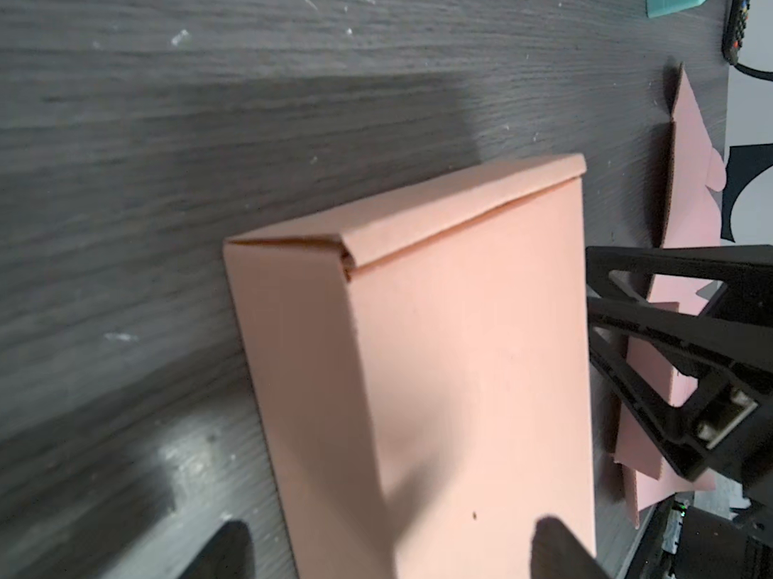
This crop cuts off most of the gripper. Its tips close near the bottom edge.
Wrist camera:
Along the viewing direction, how far away is the box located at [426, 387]? Answer in a sentence.
The distance from the camera to the box is 100 mm.

To line the hand up with the box, how far left or right, and how far up or down? Answer in a sentence.
Lining up the fingers on the box means moving them 9 mm to the right and 24 mm up.

